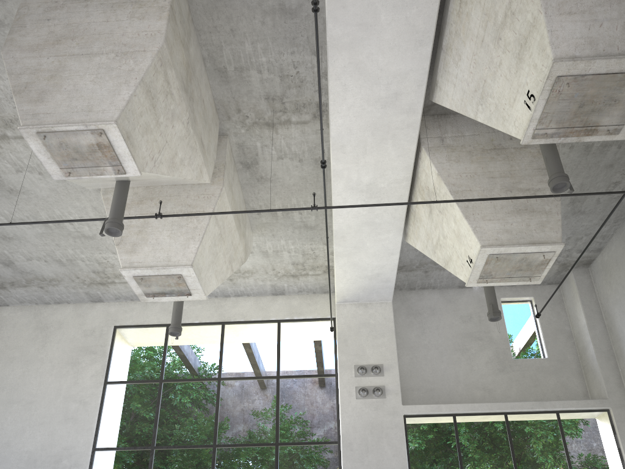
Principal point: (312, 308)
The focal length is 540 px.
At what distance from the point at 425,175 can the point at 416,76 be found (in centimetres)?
186

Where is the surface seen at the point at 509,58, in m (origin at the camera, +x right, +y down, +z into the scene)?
(2.19, -2.78, 5.96)

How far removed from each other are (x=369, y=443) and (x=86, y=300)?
28.2ft

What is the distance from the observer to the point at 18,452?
508 inches

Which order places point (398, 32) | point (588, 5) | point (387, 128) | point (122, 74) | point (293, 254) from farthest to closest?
point (293, 254)
point (387, 128)
point (398, 32)
point (122, 74)
point (588, 5)

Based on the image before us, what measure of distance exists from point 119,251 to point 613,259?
10715 millimetres

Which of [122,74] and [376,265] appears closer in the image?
[122,74]

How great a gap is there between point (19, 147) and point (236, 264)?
4385 millimetres

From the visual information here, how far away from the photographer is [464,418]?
27261 mm

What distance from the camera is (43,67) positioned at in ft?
20.0

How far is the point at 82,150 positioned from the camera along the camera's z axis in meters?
5.88

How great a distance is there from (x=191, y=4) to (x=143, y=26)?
1387mm

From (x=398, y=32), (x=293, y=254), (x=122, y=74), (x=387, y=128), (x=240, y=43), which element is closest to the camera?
(x=122, y=74)

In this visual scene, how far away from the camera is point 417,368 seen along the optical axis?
1336 centimetres

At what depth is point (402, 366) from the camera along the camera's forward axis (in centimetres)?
1342

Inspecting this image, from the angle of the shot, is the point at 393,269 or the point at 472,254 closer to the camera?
the point at 472,254

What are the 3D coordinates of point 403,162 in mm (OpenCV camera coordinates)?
(1546, -2490, 9086)

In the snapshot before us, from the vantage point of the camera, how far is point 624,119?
588cm

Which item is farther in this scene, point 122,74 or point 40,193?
point 40,193

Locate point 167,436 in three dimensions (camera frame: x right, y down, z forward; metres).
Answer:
(-7.19, 6.34, 26.59)

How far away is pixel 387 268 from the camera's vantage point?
12.0 m

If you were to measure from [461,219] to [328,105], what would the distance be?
2.94 metres

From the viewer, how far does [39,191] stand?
10.7 meters
